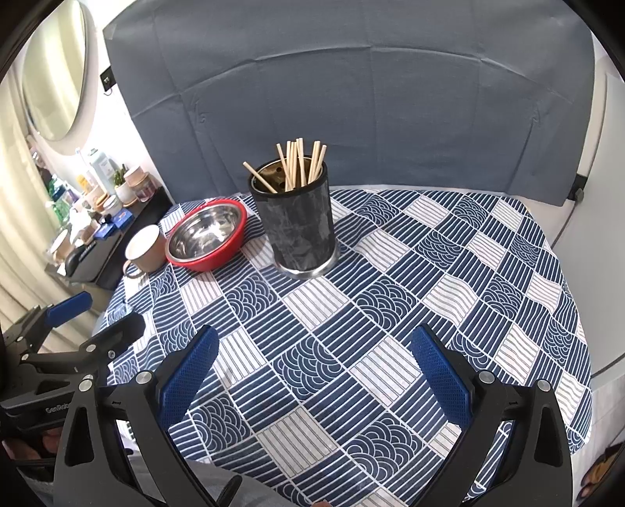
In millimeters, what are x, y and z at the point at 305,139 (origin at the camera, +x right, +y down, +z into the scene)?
(-12, -247, 448)

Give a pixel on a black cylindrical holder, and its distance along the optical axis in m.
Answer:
(299,228), 0.315 m

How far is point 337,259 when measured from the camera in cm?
40.4

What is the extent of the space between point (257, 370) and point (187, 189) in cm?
53.0

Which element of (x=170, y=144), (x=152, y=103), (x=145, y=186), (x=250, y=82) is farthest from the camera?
(x=145, y=186)

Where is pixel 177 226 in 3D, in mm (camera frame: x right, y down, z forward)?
(-286, -72, 456)

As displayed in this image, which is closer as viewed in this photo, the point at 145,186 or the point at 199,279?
the point at 199,279

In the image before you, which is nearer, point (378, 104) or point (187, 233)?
point (378, 104)

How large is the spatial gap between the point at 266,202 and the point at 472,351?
1.120 feet

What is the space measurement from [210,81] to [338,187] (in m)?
0.37

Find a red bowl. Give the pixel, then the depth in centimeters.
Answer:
(207, 234), 47.2 centimeters

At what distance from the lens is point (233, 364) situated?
0.31 metres

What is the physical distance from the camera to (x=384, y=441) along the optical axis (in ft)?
0.70

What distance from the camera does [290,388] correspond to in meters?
0.28

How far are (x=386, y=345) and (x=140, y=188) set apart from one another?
0.70 metres

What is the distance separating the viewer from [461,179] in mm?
450

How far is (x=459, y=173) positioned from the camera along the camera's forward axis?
1.446 ft

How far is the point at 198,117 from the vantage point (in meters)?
0.42

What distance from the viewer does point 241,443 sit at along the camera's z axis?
0.23m

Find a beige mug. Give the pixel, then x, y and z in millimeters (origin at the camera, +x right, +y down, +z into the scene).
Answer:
(145, 250), at (-343, -20, 411)
